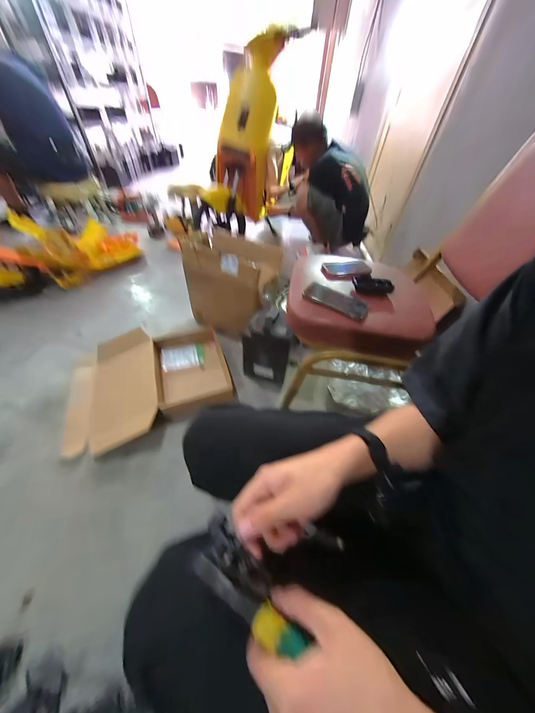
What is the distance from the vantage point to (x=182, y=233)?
7.429 feet

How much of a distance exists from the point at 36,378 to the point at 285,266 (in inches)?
49.09

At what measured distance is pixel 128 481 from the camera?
0.710 m

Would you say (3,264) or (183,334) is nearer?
(183,334)

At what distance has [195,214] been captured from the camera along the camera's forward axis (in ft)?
6.880

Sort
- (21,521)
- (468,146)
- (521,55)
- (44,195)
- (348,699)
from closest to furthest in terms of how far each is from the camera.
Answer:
(348,699)
(21,521)
(521,55)
(468,146)
(44,195)

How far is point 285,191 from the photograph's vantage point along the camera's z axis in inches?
81.16

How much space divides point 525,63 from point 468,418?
1721 mm

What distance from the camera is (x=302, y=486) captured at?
22.7 centimetres

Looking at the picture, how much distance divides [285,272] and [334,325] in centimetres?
87.0

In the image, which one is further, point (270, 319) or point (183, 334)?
point (183, 334)

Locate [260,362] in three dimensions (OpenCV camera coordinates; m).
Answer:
(-0.029, 0.022, 0.919)

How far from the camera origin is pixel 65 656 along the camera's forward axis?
0.492 meters

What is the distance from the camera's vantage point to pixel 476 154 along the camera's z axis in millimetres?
1246

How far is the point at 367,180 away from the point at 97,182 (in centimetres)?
211.1

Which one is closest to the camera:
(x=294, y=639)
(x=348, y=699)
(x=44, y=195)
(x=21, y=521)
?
(x=348, y=699)

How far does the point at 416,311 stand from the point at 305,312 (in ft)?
1.090

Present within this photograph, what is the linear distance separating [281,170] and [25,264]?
199.3cm

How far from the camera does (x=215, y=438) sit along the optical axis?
0.351m

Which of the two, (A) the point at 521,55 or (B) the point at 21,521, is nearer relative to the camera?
(B) the point at 21,521

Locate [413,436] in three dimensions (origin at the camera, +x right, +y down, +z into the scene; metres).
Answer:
(0.201, 0.111, 0.325)

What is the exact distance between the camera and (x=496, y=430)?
0.307m

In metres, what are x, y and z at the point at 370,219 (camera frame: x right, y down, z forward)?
(0.751, -1.001, 1.718)
